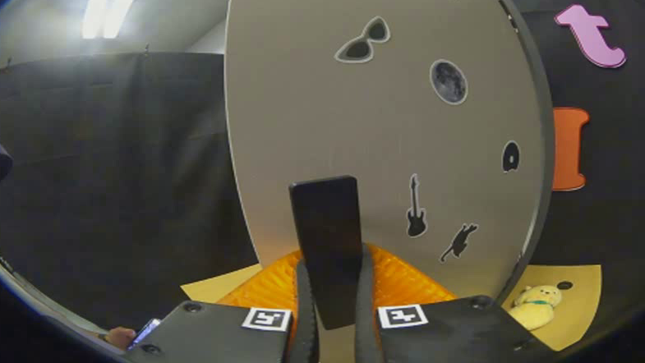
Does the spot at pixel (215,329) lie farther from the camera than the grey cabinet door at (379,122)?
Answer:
nope
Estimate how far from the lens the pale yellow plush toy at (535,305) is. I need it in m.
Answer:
Somewhere near 0.409 metres.
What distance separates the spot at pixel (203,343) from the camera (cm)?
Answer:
Depth: 5.8 centimetres.
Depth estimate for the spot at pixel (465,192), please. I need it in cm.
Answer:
Maybe 16.0 centimetres.
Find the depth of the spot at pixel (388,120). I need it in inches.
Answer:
It's roughly 5.5 inches from the lens.
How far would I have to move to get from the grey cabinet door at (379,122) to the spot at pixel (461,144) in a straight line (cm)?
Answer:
Around 6.2 centimetres.
